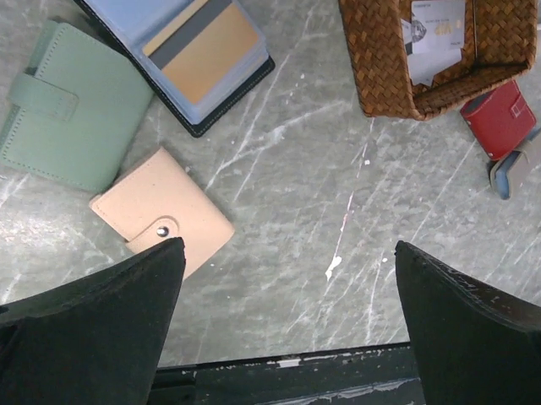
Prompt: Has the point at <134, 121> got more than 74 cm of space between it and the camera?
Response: No.

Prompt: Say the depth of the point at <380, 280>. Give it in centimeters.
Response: 48.6 cm.

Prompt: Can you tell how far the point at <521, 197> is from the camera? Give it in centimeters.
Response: 57.1 cm.

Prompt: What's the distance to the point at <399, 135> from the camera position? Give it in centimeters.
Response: 43.0 cm.

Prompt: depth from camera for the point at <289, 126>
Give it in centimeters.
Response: 37.0 cm.

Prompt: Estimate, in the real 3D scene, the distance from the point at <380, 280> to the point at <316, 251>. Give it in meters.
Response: 0.122 m.

